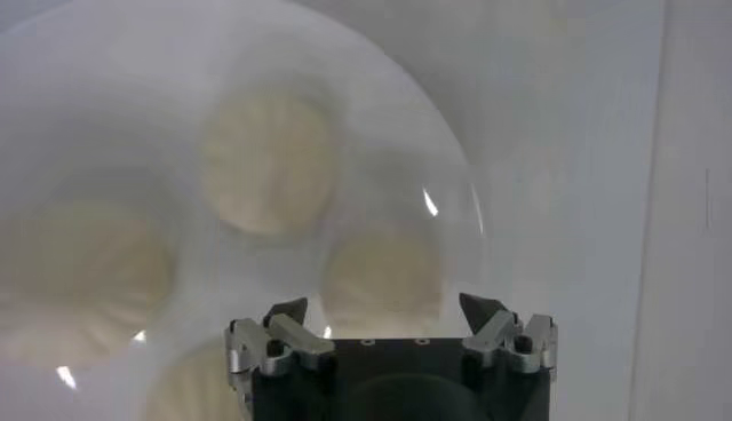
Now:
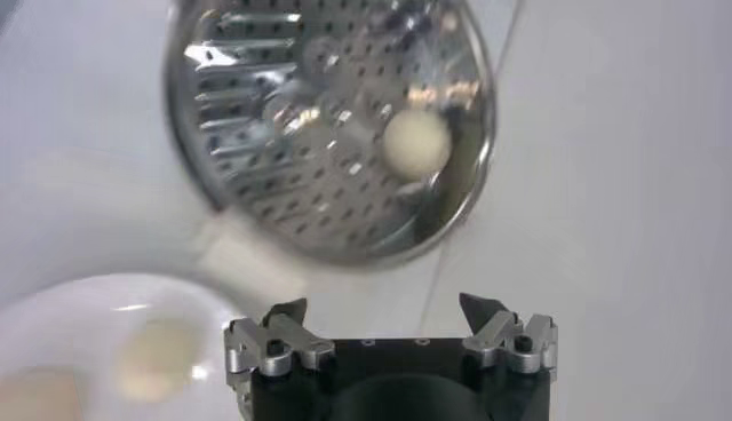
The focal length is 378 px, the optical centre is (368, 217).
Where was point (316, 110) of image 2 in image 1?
out of view
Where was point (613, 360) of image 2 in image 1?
out of view
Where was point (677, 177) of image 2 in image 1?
out of view
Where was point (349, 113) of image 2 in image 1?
out of view
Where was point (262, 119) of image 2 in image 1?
out of view
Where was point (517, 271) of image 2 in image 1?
out of view
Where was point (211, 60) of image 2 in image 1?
out of view
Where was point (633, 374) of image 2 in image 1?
out of view
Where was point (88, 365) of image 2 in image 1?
[161, 189]
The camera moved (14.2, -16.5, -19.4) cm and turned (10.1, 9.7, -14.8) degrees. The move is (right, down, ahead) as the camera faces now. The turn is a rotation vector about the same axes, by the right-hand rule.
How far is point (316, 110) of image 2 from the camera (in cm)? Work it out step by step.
In image 1: out of view, so can't triangulate
Estimated depth ≈ 35.8 cm
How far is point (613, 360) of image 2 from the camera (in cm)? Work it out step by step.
In image 1: out of view, so can't triangulate
Estimated depth ≈ 37.7 cm
